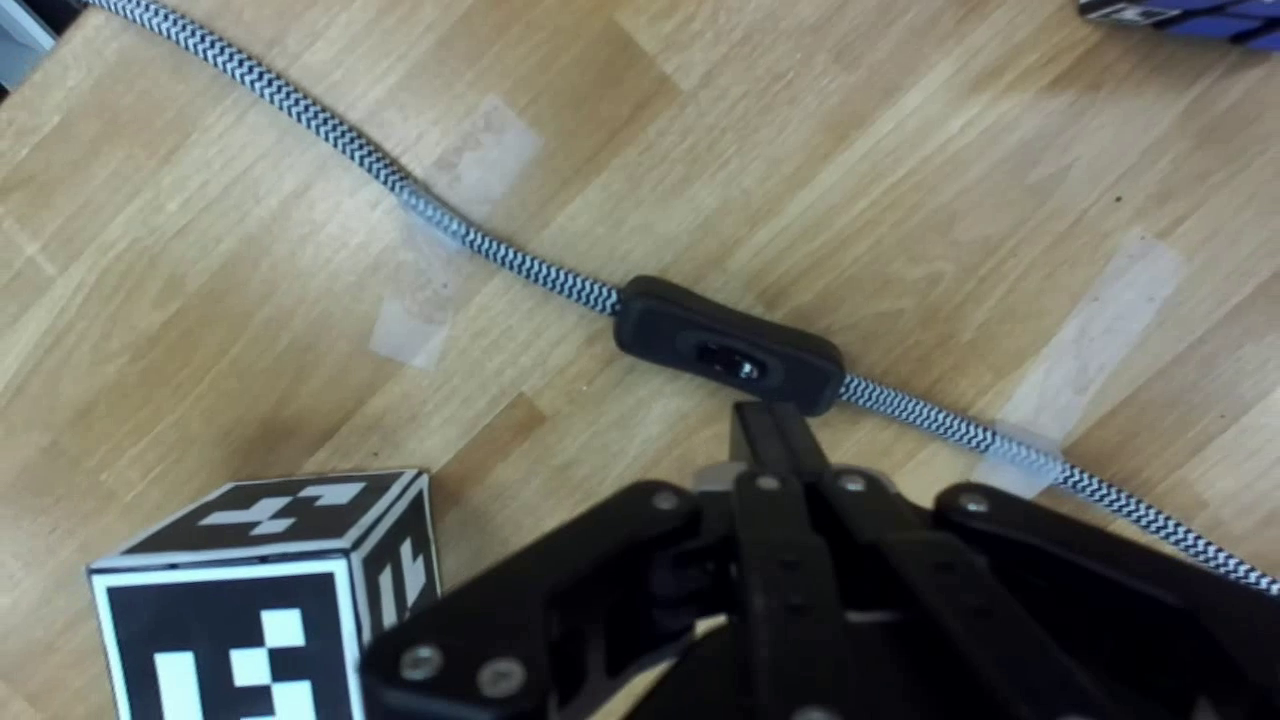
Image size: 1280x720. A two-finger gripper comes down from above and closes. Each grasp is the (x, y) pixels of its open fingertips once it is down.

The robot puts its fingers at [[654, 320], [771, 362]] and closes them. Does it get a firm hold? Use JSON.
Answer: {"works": false, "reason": "too_narrow"}

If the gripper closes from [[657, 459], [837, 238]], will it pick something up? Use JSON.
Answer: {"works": true}

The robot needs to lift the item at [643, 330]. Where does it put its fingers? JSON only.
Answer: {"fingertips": [[630, 396], [682, 243]]}

